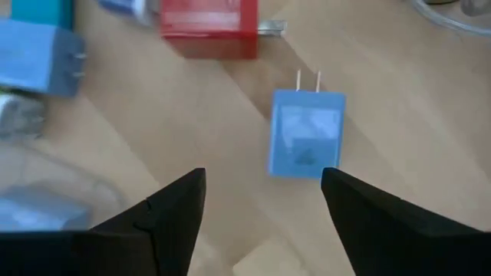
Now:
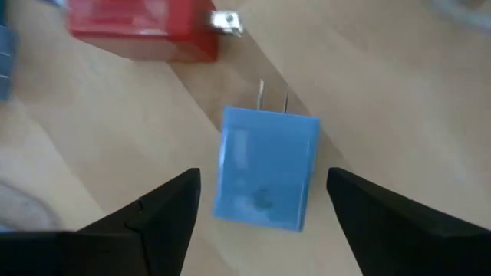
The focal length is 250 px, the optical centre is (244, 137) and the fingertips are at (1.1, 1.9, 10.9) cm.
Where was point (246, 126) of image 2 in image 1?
[291, 103]
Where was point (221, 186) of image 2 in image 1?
[275, 149]
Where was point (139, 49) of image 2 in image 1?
[208, 47]
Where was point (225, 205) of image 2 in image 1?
[279, 163]
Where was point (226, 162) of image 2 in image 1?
[278, 132]
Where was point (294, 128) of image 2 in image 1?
[328, 101]
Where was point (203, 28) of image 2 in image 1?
[256, 32]
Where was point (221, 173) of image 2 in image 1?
[273, 140]
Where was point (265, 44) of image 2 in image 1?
[296, 44]
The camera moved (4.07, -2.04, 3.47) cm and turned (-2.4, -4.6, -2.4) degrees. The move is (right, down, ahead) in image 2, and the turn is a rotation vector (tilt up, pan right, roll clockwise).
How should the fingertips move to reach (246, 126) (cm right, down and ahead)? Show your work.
Same point in image 1: (291, 103)
Lens distortion: small
With the camera's turn undone = (291, 103) rotated by (2.4, 4.6, 2.4) degrees = (314, 94)
Shift in x = 314 - 246 = 68 px
Pixels from centre = 314 - 244 = 70 px
Depth = (focal length * move right - pixels from centre * move ahead) / shift = (250 * 4.07 - 70 * 3.47) / 68 = (1017.5 - 242.9) / 68 = 774.6 / 68 = 11.4 cm
Right of the camera = (x - centre x) * depth / focal length = (246 - 244) * 11.4 / 250 = 0.1 cm
Down from the camera = (y - centre y) * depth / focal length = (126 - 137) * 11.4 / 250 = -0.5 cm
Offset = (right, down, depth) - fingertips = (0.1, -0.5, 11.4) - (1.1, 1.9, 10.9) = (-1.0, -2.4, 0.5) cm
Would closing now pinch that exact spot? no
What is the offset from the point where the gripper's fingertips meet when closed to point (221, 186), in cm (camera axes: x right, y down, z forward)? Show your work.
Same point in image 1: (275, 149)
Lens distortion: small
With the camera's turn undone = (275, 149) rotated by (2.4, 4.6, 2.4) degrees = (295, 140)
Shift in x = 295 - 221 = 74 px
Pixels from centre = 295 - 244 = 51 px
Depth = (focal length * move right - pixels from centre * move ahead) / shift = (250 * 4.07 - 51 * 3.47) / 74 = (1017.5 - 176.97) / 74 = 840.53 / 74 = 11.4 cm
Right of the camera = (x - centre x) * depth / focal length = (221 - 244) * 11.4 / 250 = -1.0 cm
Down from the camera = (y - centre y) * depth / focal length = (186 - 137) * 11.4 / 250 = 2.2 cm
Offset = (right, down, depth) - fingertips = (-1.0, 2.2, 11.4) - (1.1, 1.9, 10.9) = (-2.1, 0.3, 0.5) cm
Would closing now pinch that exact spot? maybe
